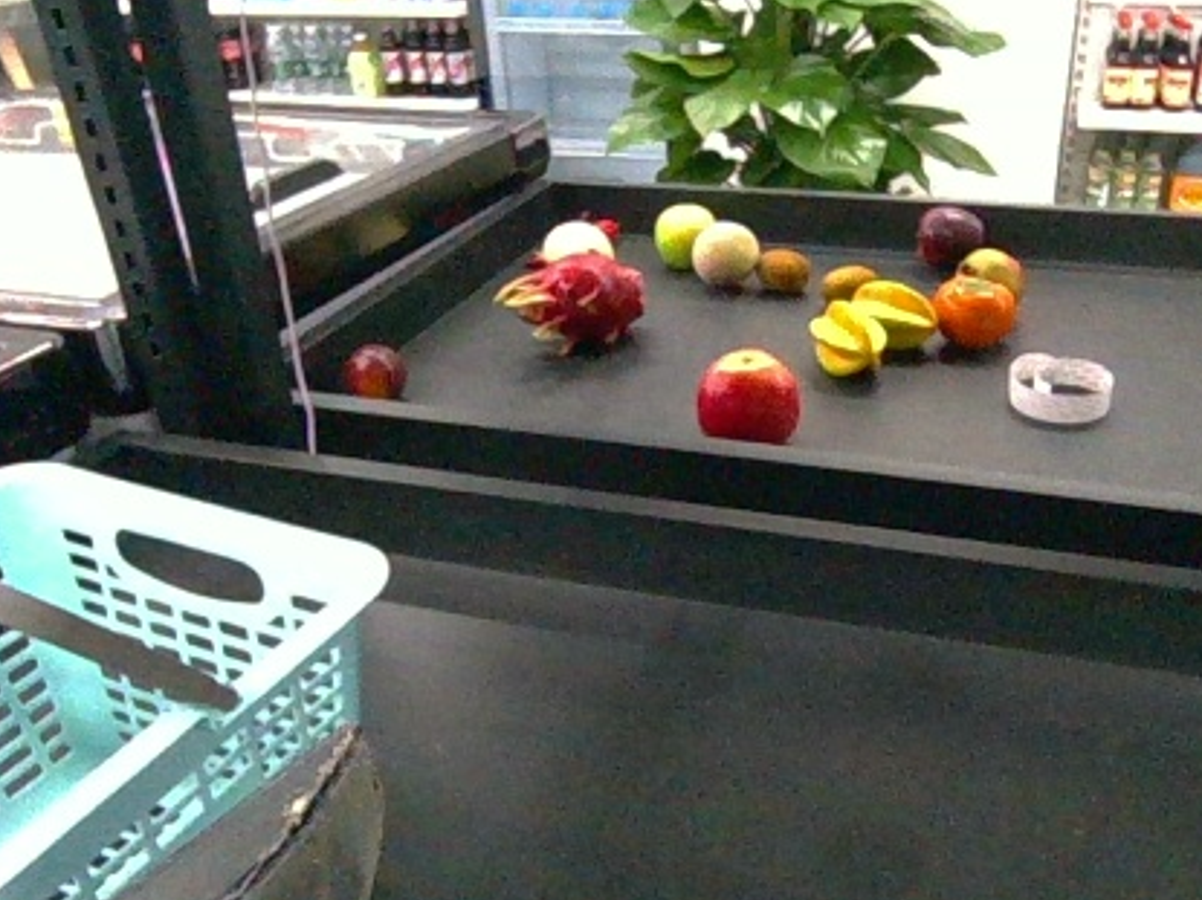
Cropping steadily from the right border, which object starts losing pixels first: the yellow starfruit or the white tape roll? -> The white tape roll.
If the red apple were moved to the other side of the white tape roll, which way would it travel in the picture, right or left? -> Right.
Counting items across the picture from one side, which side, right or left, should you count from for the orange fruit at column 980, row 313 to be counted before the red apple? -> Right.
If you were moving the yellow starfruit instead, would you move it right or left, as the camera sees it, to put it dead centre? -> Left.
Claim one: the dragon fruit at column 574, row 299 sits left of the orange fruit at column 980, row 313. Claim two: the dragon fruit at column 574, row 299 sits right of the orange fruit at column 980, row 313. Which claim is false, the first claim or the second claim? -> The second claim.
